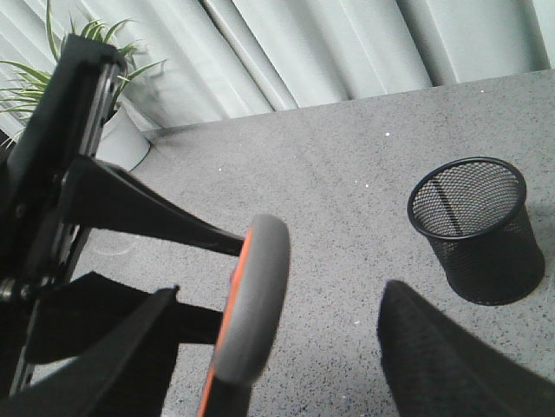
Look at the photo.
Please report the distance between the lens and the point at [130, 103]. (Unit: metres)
That's 1.164 m.
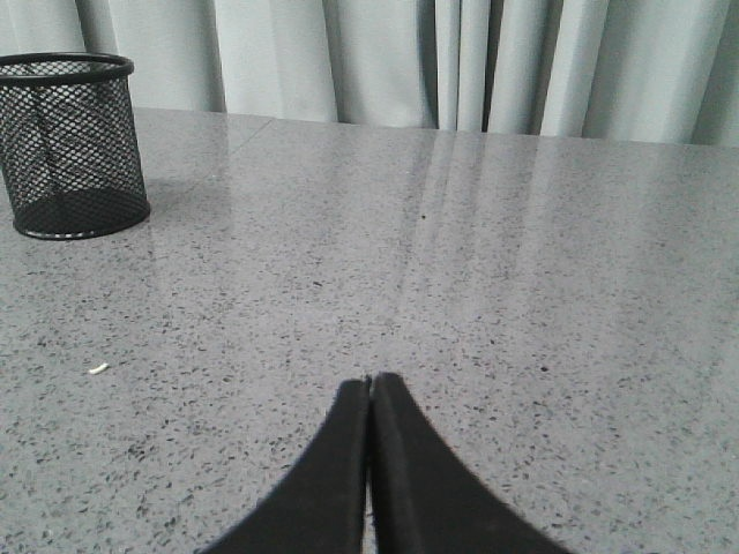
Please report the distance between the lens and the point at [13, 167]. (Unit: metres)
That's 0.331 m.
